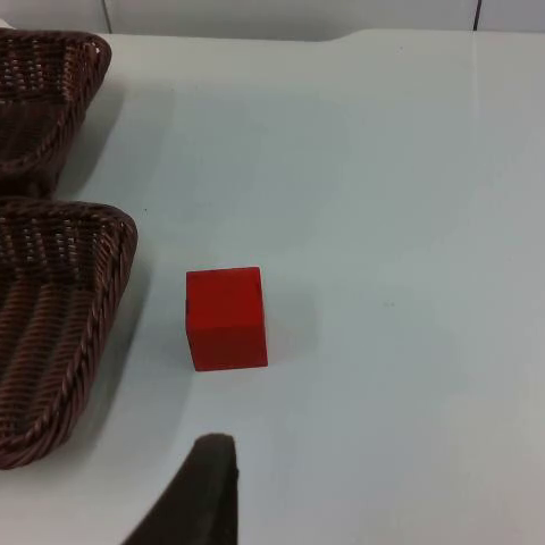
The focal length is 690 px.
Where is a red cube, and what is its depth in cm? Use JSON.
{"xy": [224, 309], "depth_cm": 43.8}
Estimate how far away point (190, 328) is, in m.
0.431
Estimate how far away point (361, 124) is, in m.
0.633
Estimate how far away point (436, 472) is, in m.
0.412
